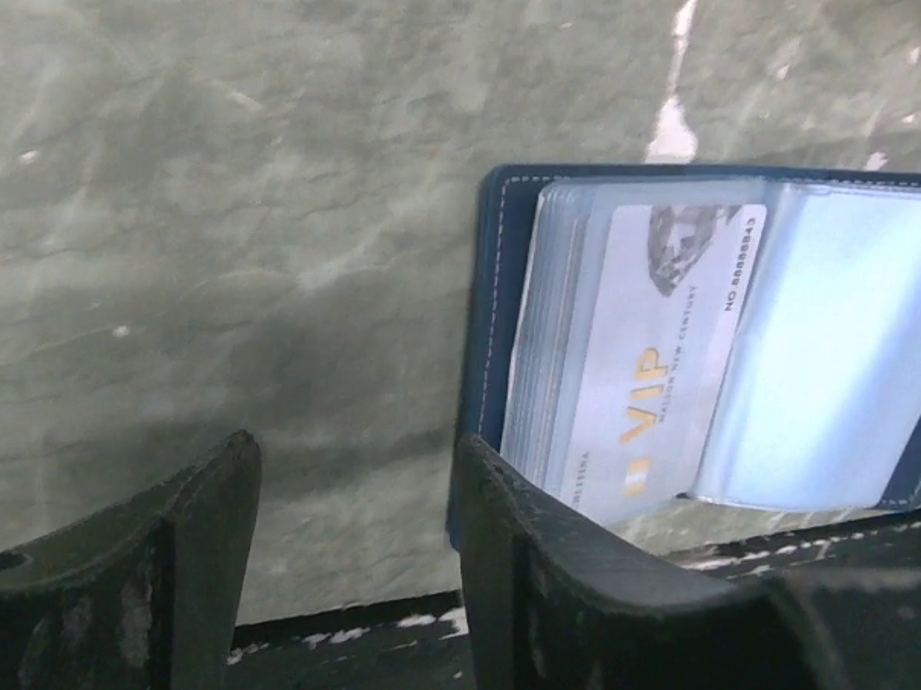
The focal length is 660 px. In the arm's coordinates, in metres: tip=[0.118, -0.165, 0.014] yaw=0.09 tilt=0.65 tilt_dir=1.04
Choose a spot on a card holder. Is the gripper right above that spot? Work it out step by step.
Card holder: at (815, 198)
Where the gripper would land: (336, 421)
Offset right in the image ≈ 0.119 m
Offset up in the image ≈ 0.052 m
Image right, in the arm's axes = (cos(yaw), sin(yaw)) = (cos(0.09), sin(0.09)) = (0.996, 0.090)
Image up, in the arm's axes = (-sin(yaw), cos(yaw)) = (-0.090, 0.996)
Move = offset right × image right + offset up × image up = 0.119 × (0.996, 0.090) + 0.052 × (-0.090, 0.996) = (0.114, 0.063) m
Target = tip + move = (0.118, -0.165) + (0.114, 0.063) = (0.232, -0.102) m
Length of the move = √(0.114² + 0.063²) = 0.130 m
Lined up (within 0.02 m)? 0.130 ≥ 0.02, so no
